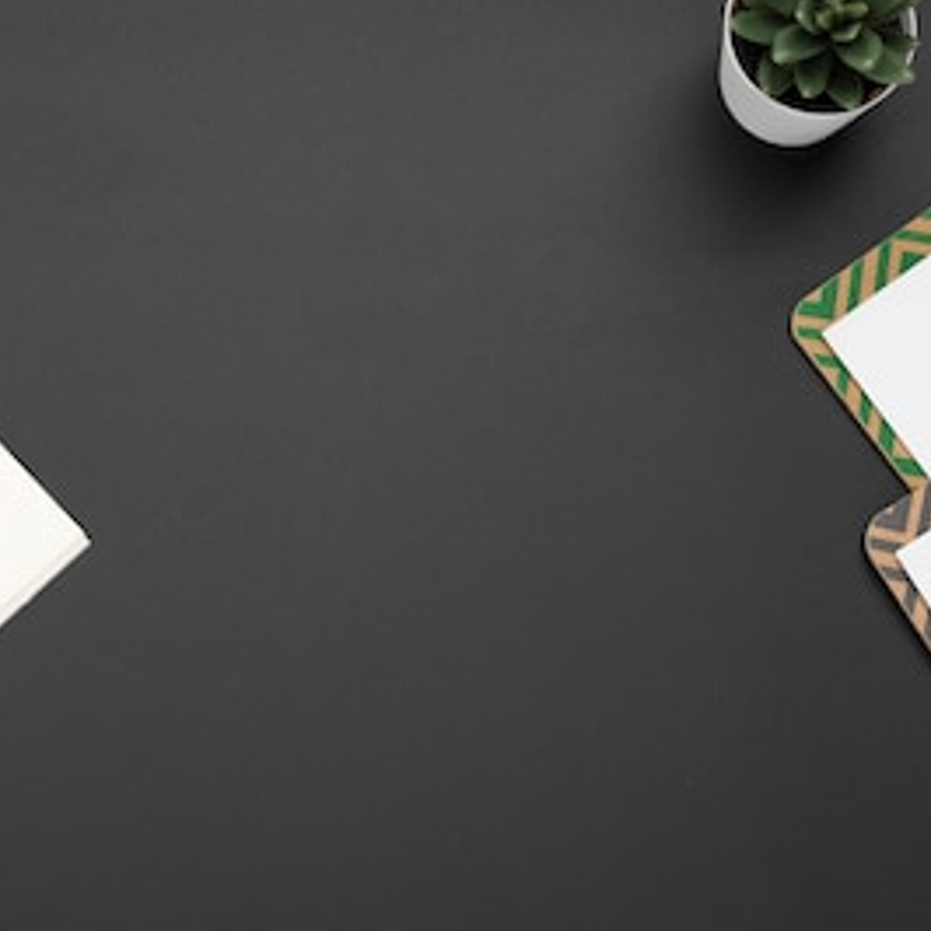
Operator: open gripper how much for the white ceramic plant pot in m?
Robot: 0.064 metres
Operator: Camera-to-white ceramic plant pot range in m?
Robot: 0.991 metres
